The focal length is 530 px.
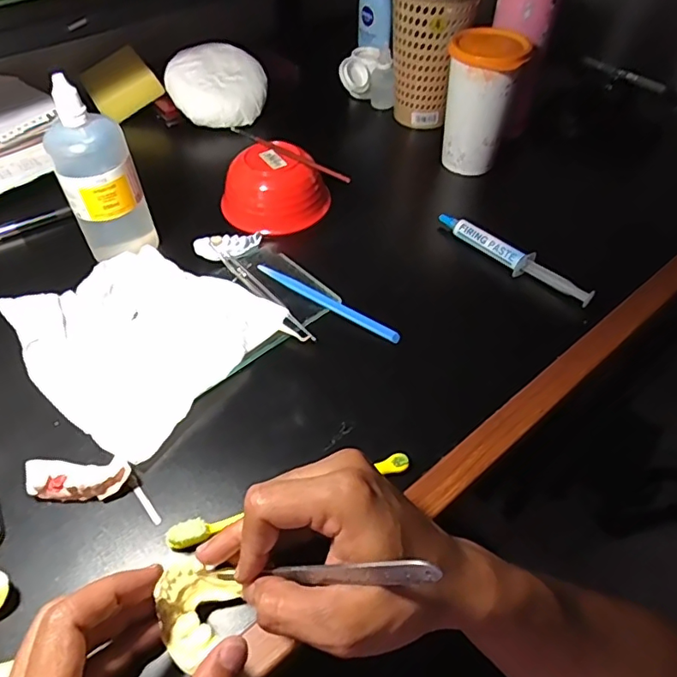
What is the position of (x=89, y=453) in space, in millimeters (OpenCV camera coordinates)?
(-165, 76, 349)

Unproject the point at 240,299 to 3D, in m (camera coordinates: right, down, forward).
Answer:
(-0.081, -0.032, 0.434)

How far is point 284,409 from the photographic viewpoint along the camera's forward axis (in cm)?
37.4

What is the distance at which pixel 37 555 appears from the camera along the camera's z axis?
31.1cm

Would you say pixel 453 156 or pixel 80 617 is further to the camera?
pixel 453 156

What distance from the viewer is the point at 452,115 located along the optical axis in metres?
0.530

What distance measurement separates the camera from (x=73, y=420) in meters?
0.365

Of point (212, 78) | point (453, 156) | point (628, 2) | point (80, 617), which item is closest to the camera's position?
point (80, 617)

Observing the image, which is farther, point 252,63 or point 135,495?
point 252,63

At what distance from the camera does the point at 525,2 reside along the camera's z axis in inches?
19.73

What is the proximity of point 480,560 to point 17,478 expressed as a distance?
289 millimetres

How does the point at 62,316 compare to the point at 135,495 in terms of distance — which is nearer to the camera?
the point at 135,495

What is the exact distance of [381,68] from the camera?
0.633 metres

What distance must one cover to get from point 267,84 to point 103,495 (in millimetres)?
520

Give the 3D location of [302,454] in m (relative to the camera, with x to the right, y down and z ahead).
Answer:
(-0.024, 0.078, 0.353)

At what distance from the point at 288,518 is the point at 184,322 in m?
0.222

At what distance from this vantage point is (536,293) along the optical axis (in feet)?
1.516

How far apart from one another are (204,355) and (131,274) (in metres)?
0.117

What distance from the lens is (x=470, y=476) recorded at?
34.0cm

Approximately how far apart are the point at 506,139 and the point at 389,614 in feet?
1.753

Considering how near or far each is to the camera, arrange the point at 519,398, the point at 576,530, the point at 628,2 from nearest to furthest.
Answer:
the point at 519,398 < the point at 628,2 < the point at 576,530

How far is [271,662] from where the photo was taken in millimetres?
271

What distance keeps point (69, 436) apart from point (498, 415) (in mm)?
296
